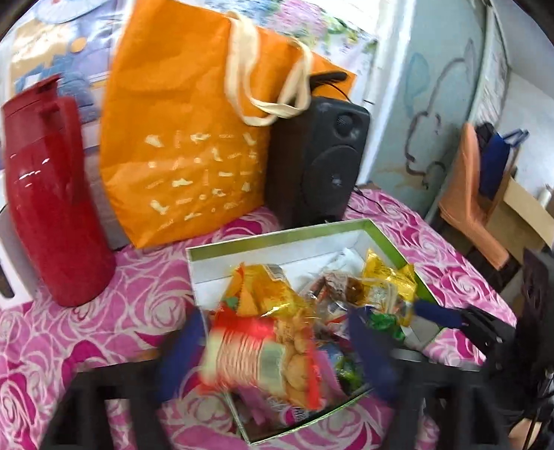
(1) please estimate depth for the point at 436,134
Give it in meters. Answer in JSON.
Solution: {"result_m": 0.707}
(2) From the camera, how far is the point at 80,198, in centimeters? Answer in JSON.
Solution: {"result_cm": 20.0}
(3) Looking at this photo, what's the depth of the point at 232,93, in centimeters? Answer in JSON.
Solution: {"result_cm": 24.1}
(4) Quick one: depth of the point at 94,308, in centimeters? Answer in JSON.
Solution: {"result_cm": 22.0}
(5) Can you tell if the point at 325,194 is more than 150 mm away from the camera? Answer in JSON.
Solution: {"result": true}
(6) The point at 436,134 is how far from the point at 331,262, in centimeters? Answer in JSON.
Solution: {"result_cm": 78.0}
